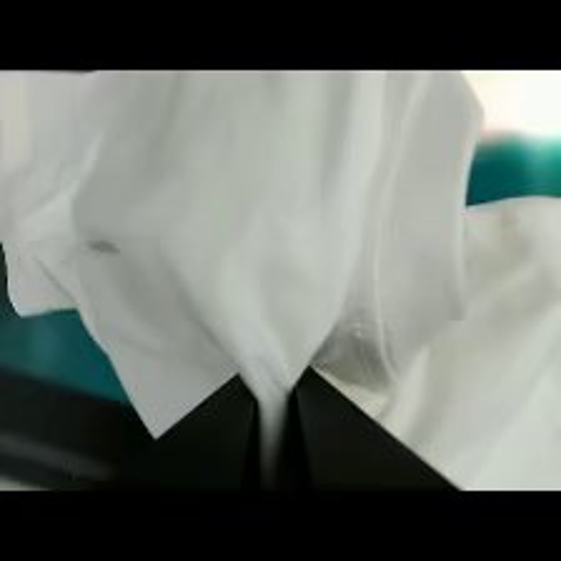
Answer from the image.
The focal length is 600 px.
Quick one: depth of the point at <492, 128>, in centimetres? 35.7 cm
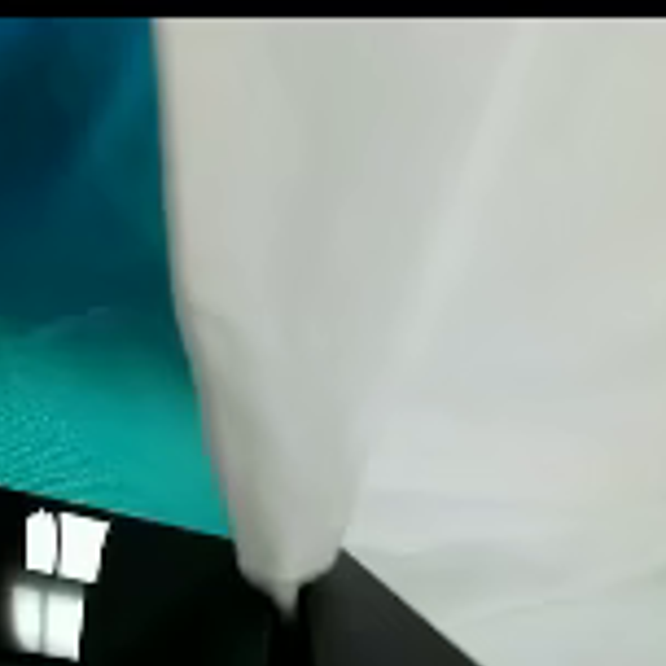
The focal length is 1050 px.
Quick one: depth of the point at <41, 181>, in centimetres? 17.0 cm
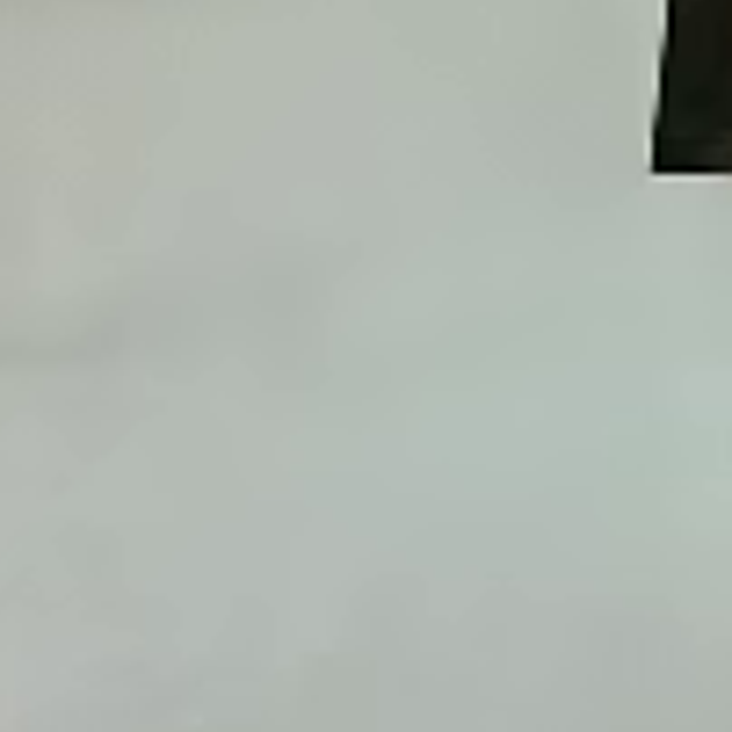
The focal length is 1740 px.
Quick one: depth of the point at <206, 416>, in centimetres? 24.1 cm
